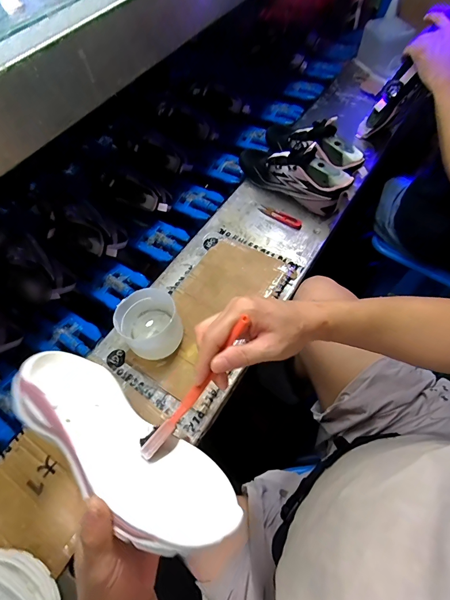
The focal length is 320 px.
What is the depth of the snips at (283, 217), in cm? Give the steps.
Edges: (259, 207), (301, 226)
Physical size ≈ 9.9 cm
Apparent size = √((301 − 259)² + (226 − 207)²) = 46 px
Depth = focal length × physical size ÷ apparent size = 320 × 9.9 ÷ 46 = 68.9 cm
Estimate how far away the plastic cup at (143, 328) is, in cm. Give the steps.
Edges: (148, 287), (147, 360)
Physical size ≈ 11.7 cm
Apparent size = √((148 − 147)² + (360 − 287)²) = 73 px
Depth = focal length × physical size ÷ apparent size = 320 × 11.7 ÷ 73 = 51.3 cm
